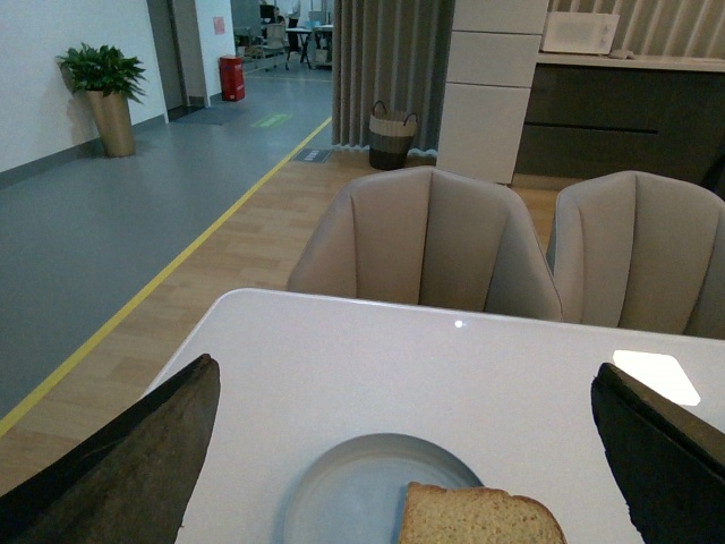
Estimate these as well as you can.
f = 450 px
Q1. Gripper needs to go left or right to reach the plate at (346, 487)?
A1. left

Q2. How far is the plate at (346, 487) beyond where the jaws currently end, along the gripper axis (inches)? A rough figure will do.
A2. 9 inches

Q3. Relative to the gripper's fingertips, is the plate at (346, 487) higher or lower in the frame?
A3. lower

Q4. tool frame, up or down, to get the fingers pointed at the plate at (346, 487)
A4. down

